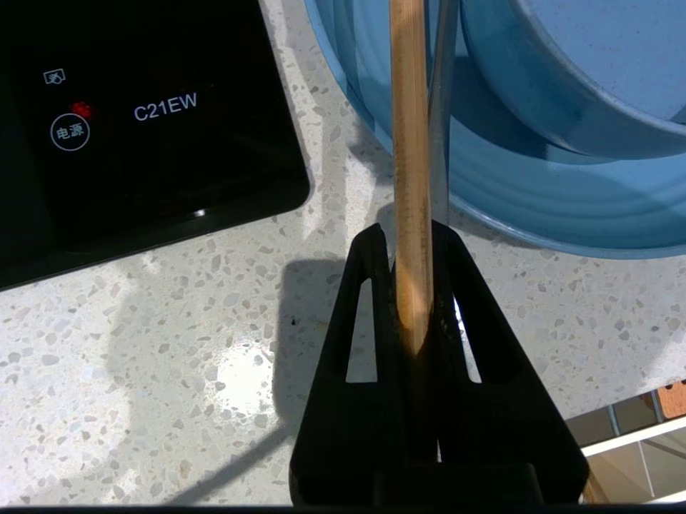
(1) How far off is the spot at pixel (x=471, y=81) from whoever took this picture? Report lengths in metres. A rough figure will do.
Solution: approximately 0.16 m
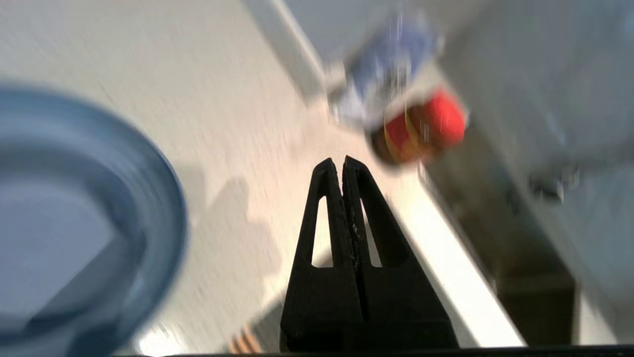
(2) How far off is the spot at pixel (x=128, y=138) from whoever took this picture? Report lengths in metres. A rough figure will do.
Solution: approximately 0.26 m
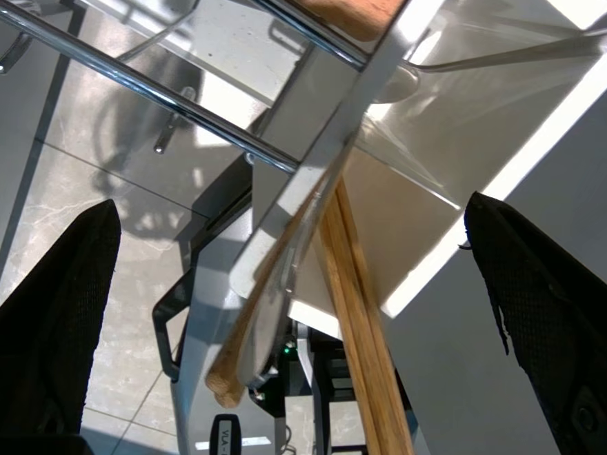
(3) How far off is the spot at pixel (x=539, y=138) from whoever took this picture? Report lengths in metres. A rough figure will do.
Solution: approximately 0.18 m
